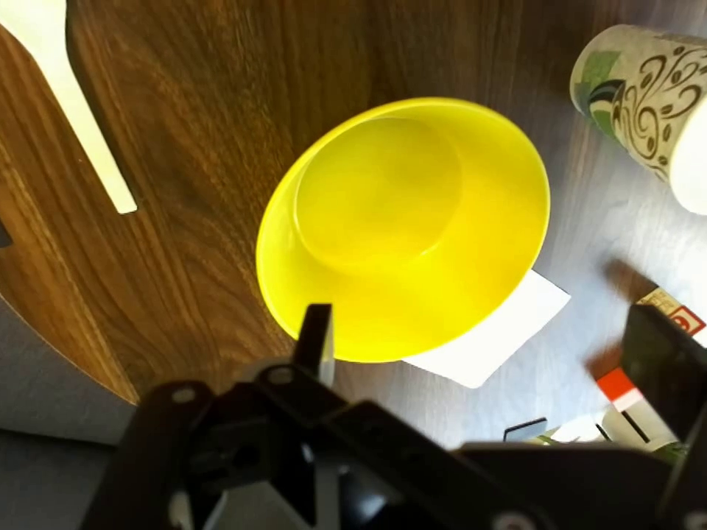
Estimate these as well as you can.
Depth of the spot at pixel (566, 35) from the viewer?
About 33.0 cm.
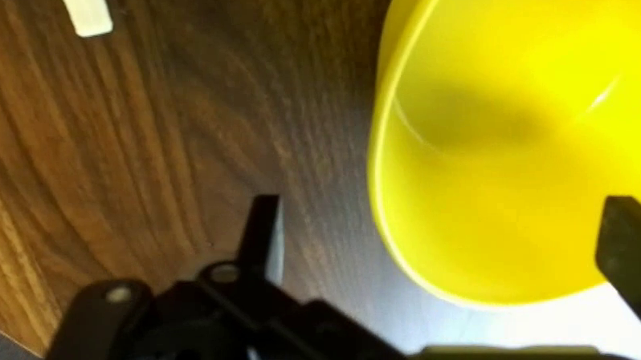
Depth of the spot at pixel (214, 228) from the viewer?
About 24.2 cm.
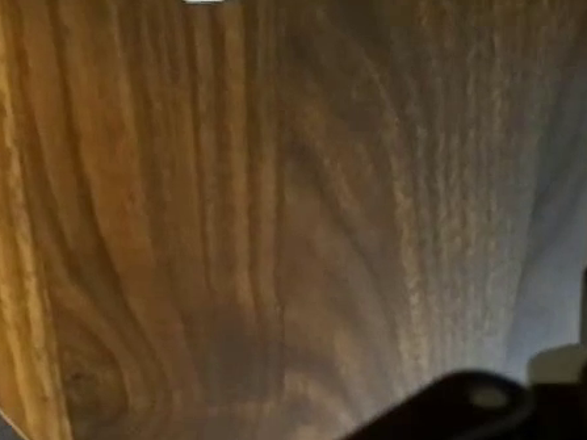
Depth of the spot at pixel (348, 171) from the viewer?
About 26.9 cm.
